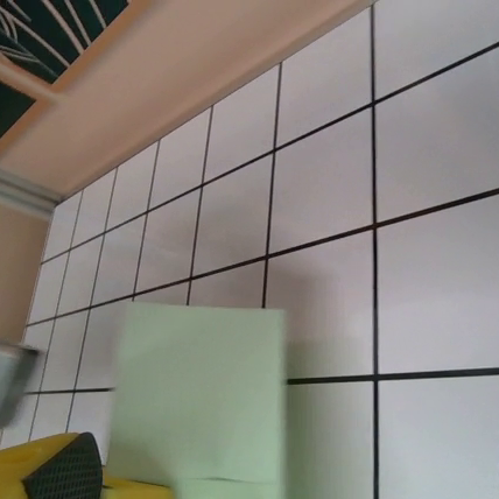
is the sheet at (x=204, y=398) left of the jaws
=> Yes.
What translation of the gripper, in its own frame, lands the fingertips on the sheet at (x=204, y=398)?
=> 5.2 cm to the left, then 10.4 cm down, then 13.9 cm forward.
